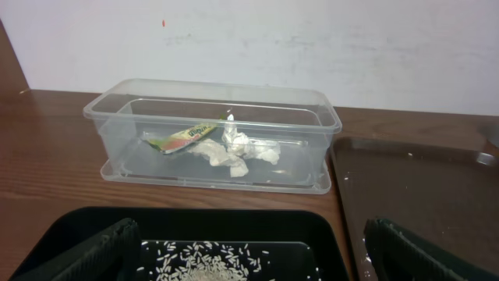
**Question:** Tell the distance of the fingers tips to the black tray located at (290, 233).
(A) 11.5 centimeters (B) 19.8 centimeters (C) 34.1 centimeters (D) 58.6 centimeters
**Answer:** (B)

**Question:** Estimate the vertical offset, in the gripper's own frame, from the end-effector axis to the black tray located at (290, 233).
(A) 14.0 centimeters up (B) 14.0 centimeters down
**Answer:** (B)

